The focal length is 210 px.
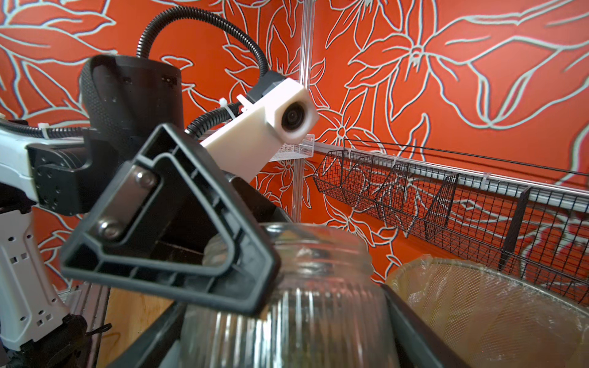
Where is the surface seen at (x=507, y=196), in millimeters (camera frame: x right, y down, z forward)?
(447, 33, 419)

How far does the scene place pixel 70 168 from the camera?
156 mm

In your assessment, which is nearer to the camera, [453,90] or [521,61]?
[521,61]

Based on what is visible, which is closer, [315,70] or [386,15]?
[386,15]

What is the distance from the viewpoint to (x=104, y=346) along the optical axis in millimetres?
466

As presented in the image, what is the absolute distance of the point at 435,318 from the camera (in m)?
0.36

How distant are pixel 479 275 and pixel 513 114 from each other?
0.984ft

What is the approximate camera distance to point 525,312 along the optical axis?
0.30 meters

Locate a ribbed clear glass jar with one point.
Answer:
(286, 318)

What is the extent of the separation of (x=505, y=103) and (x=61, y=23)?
99.5cm

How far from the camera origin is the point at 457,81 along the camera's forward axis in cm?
46.5

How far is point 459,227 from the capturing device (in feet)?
1.64

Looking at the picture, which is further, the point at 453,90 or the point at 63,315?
the point at 453,90

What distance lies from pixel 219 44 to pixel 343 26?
0.43 metres

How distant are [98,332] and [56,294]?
0.665 ft

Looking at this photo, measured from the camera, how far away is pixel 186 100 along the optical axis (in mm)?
672

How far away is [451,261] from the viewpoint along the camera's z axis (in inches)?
13.57

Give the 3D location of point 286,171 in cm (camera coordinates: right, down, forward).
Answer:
(-1.1, -3.6, 97.0)
